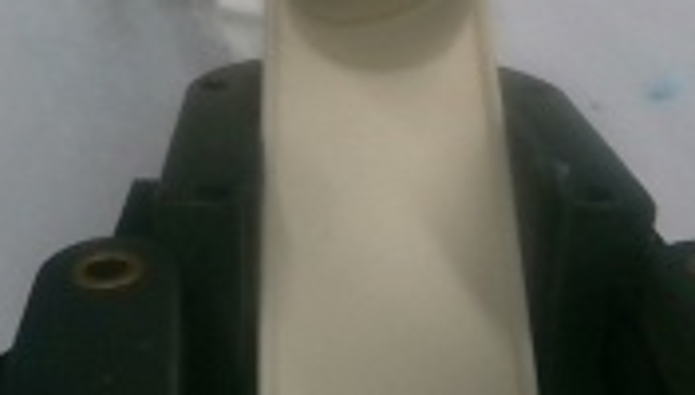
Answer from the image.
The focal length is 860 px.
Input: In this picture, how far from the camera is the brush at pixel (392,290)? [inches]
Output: about 3.4 in
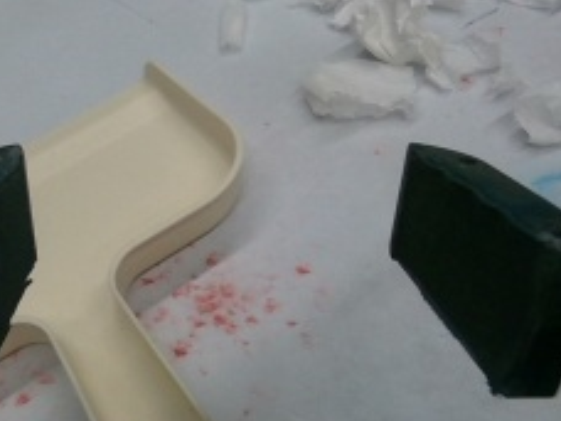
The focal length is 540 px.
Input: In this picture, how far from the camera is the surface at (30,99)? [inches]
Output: about 10.3 in
